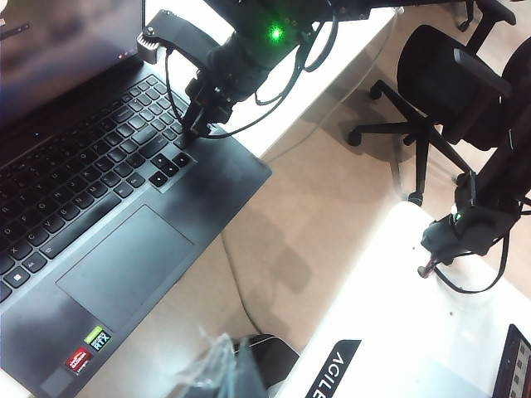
If only the right half of the picture were blacked out, would the keypad be mostly blacked out too?
no
Facing the lens head-on, would the keypad be off to your left or right?
right
